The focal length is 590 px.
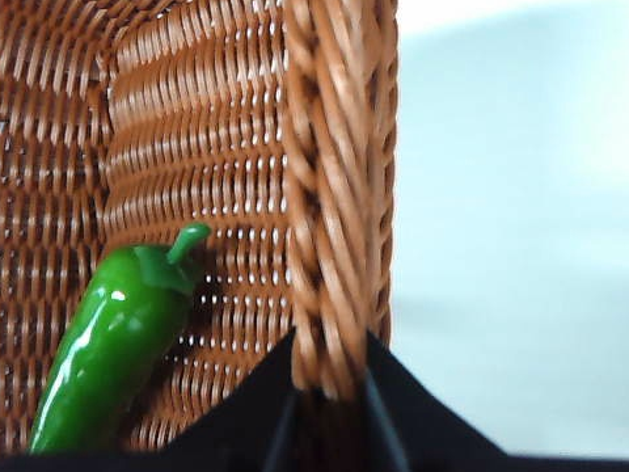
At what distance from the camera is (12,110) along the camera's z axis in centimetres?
24.0

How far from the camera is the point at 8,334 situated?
0.766 feet

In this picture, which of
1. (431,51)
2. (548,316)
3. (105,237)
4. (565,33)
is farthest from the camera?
(431,51)

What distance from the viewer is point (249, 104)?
201 millimetres

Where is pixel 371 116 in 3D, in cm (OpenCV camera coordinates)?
(1.1, -2.3, 11.1)

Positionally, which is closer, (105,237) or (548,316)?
(105,237)

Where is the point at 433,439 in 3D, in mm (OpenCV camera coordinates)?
(17, 29, 83)

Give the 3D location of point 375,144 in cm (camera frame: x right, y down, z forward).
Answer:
(1.2, -1.8, 11.4)

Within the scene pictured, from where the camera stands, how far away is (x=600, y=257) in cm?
27.6

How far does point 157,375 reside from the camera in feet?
0.732

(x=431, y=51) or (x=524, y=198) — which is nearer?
(x=524, y=198)

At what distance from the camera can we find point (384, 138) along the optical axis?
125 millimetres

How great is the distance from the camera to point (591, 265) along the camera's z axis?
277 mm

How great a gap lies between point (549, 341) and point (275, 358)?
0.204 meters

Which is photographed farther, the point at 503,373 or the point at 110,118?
the point at 503,373

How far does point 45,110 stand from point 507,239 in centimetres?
22.4

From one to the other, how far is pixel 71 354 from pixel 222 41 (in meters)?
0.119

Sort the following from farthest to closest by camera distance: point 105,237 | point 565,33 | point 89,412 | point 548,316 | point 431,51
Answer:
1. point 431,51
2. point 565,33
3. point 548,316
4. point 105,237
5. point 89,412

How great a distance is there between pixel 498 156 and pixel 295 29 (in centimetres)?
23.7

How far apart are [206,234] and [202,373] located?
4.9 centimetres

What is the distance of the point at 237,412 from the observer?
91 millimetres

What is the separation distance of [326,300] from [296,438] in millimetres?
24

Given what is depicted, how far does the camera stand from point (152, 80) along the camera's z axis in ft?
0.775
